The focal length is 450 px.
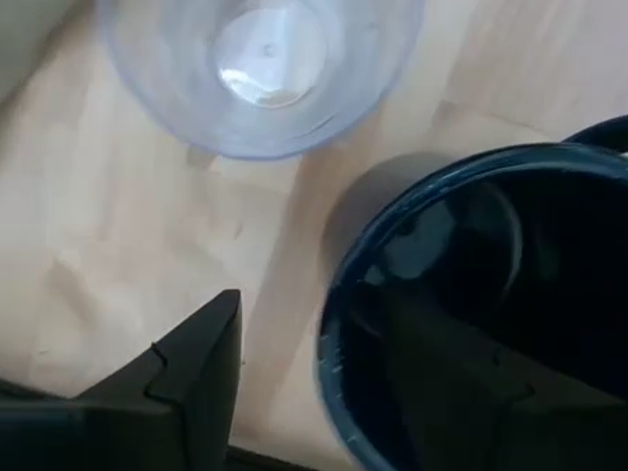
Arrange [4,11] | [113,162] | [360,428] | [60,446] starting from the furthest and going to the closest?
[113,162] → [4,11] → [360,428] → [60,446]

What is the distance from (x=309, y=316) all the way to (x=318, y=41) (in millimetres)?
117

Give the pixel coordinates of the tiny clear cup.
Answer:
(260,55)

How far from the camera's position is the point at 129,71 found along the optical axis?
173 mm

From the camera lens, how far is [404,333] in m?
0.091

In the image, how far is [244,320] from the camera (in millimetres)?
203

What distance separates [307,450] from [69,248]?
0.482 ft

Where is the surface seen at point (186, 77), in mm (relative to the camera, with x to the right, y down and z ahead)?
(-51, -63, 176)

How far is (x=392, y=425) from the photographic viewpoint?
12.1cm

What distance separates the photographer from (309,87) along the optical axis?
0.602ft

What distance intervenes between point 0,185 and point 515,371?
0.204 metres

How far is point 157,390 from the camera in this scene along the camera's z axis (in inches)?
2.32

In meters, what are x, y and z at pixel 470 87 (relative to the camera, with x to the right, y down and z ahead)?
(0.063, -0.060, 0.189)

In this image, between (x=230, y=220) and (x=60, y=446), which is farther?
(x=230, y=220)

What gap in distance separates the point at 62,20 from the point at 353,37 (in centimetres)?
11.5

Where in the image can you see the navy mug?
[521, 298]

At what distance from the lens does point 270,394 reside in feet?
0.694

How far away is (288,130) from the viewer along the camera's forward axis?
0.612ft

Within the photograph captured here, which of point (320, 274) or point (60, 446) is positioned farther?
point (320, 274)
